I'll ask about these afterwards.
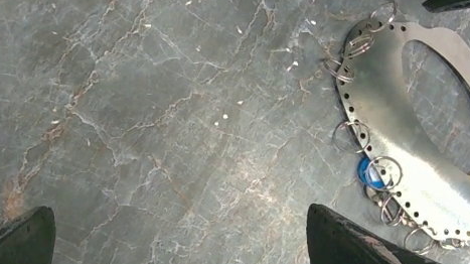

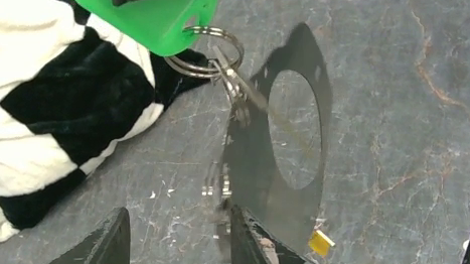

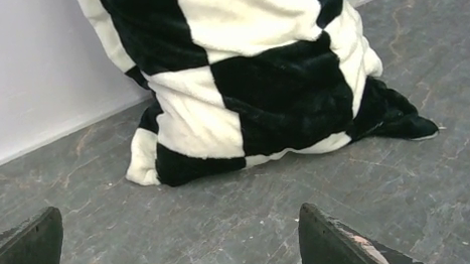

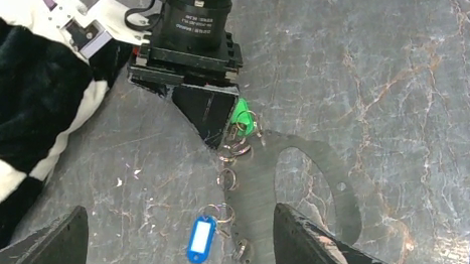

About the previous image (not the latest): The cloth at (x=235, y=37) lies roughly 39.0 cm from the fingertips.
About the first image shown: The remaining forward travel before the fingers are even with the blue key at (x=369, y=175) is 9.8 cm.
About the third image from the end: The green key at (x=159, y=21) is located 7.1 cm from the end effector's fingertips.
